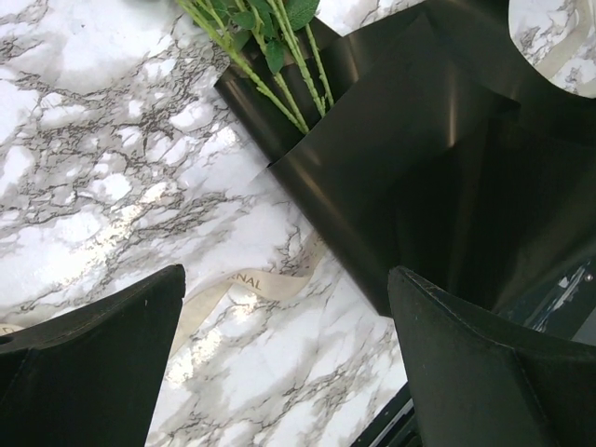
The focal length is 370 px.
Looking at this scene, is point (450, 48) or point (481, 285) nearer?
point (481, 285)

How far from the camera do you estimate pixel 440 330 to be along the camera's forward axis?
95mm

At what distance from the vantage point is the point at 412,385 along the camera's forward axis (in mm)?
121

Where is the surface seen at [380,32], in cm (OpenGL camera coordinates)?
(8.1, 19.8, -36.6)

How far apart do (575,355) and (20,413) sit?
3.84 inches

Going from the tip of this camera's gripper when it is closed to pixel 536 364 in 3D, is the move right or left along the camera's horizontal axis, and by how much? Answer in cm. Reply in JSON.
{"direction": "right", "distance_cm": 4.4}

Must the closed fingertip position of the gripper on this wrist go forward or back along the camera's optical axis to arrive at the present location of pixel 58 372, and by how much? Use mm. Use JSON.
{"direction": "back", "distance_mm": 76}

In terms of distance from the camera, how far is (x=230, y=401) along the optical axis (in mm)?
351

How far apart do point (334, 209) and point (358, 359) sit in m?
0.169

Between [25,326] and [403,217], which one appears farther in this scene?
[403,217]

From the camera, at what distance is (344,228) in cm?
36.5

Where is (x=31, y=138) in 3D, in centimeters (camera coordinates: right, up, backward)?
(-21.4, 7.1, -28.7)

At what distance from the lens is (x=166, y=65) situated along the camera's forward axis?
1.042 ft

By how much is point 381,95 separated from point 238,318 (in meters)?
0.259

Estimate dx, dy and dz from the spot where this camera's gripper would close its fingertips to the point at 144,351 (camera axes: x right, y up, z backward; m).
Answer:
(-0.042, -0.020, 0.036)

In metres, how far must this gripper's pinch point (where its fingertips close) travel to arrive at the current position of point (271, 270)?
0.212

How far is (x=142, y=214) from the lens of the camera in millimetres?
317

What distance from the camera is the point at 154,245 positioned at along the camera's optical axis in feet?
1.054

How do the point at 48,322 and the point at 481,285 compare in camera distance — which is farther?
the point at 481,285

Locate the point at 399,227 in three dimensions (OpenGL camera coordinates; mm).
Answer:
(104, 0, -383)

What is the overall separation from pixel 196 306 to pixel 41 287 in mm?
125

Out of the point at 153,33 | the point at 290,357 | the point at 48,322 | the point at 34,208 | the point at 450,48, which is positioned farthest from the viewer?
the point at 450,48

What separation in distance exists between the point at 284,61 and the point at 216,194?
0.449 feet

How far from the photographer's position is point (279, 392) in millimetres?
368

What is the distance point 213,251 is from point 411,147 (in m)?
0.225

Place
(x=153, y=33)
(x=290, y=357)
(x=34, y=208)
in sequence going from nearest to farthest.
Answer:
(x=34, y=208) < (x=153, y=33) < (x=290, y=357)

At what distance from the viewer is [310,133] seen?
0.334 meters
